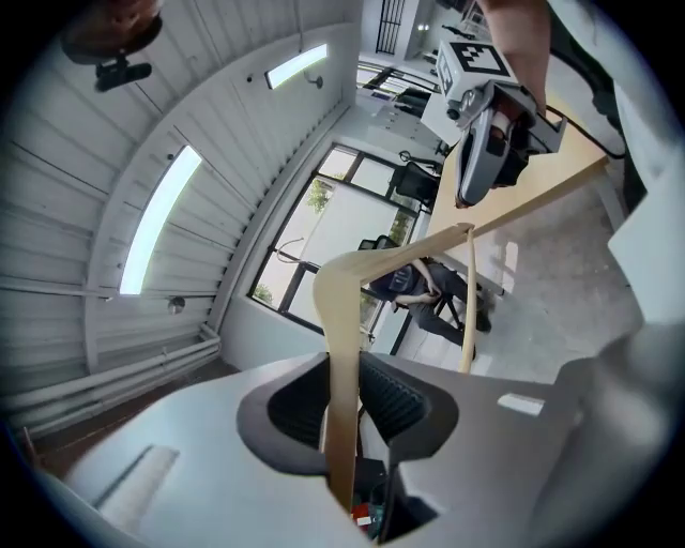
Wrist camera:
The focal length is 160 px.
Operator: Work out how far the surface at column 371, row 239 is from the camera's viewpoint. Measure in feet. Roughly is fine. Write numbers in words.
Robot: Nine feet.
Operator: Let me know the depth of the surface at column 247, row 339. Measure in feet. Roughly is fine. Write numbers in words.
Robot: Seven feet.
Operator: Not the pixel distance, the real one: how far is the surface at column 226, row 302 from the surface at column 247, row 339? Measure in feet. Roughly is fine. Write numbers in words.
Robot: Two feet.
